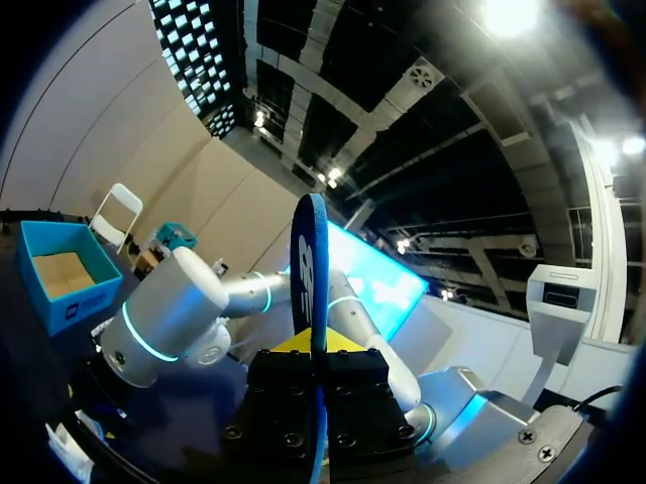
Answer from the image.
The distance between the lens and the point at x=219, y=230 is 80.9 in.
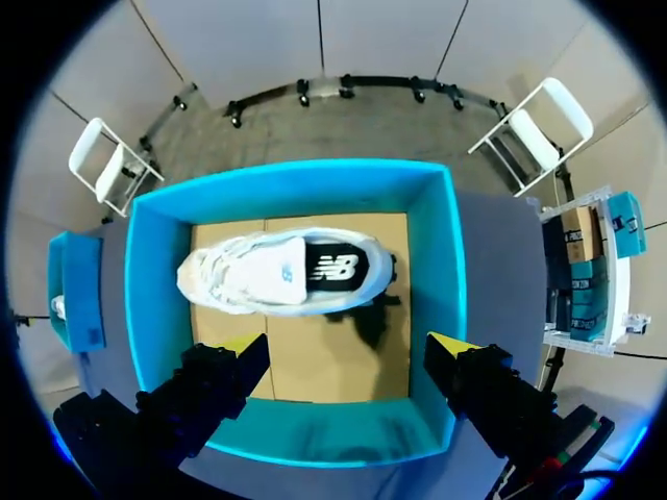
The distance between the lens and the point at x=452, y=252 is 7.1 in.
